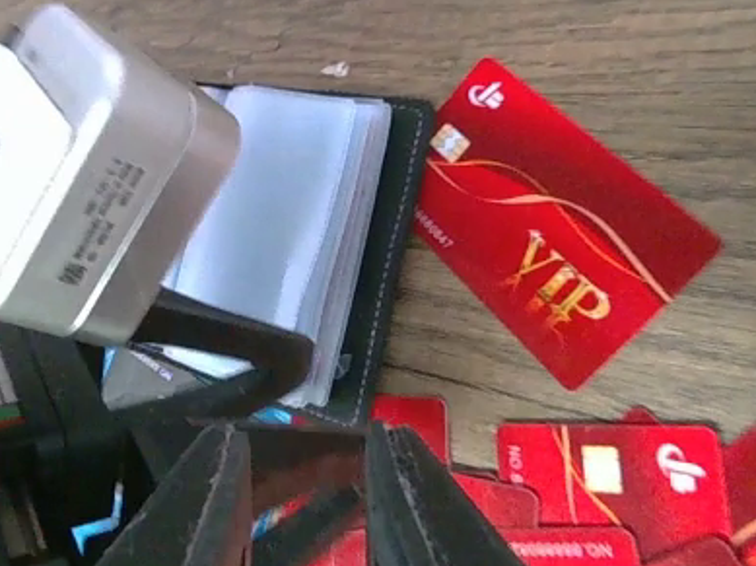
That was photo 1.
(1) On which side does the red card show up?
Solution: right
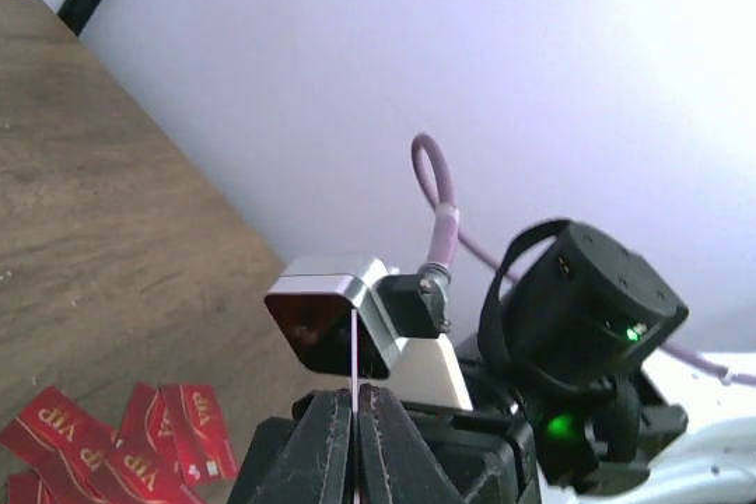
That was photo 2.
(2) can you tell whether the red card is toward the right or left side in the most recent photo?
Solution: left
